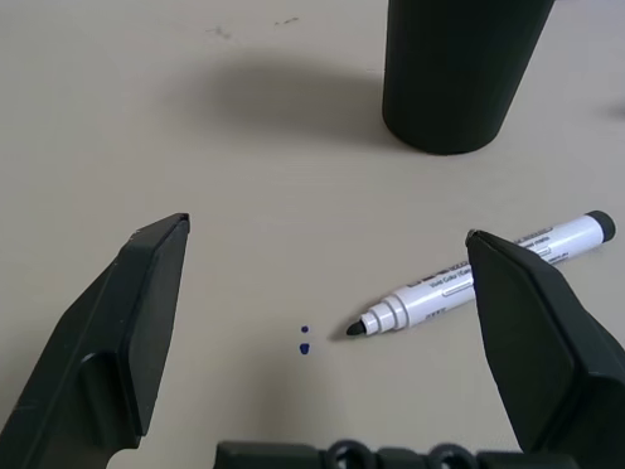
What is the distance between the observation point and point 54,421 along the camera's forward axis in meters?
0.067

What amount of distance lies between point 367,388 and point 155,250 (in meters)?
0.099

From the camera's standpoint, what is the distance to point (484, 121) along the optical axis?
22.9 centimetres

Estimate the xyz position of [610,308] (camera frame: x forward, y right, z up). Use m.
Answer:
(0.191, 0.111, -0.027)

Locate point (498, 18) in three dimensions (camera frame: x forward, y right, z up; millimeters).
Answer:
(183, 69, 80)

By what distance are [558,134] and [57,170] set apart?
0.262 metres

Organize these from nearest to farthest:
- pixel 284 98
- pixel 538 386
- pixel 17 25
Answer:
pixel 538 386 < pixel 284 98 < pixel 17 25

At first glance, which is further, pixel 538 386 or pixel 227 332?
pixel 227 332

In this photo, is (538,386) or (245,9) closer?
(538,386)

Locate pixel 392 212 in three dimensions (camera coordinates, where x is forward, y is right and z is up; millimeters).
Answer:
(225, 36, 10)

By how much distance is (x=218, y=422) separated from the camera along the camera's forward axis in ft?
0.531

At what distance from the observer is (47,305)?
0.193m

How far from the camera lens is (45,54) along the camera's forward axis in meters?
0.333

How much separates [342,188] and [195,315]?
9.2 cm

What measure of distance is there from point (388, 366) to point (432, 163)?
0.113m

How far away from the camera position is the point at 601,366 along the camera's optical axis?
0.081m

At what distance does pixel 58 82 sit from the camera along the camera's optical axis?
308mm

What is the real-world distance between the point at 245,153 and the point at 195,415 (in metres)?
0.138

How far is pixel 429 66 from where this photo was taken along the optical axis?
8.19 inches

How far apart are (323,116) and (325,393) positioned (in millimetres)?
160

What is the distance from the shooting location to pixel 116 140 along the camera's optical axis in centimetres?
26.5

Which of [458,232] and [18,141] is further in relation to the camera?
[18,141]

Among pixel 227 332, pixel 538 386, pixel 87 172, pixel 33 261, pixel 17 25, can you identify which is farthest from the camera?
pixel 17 25
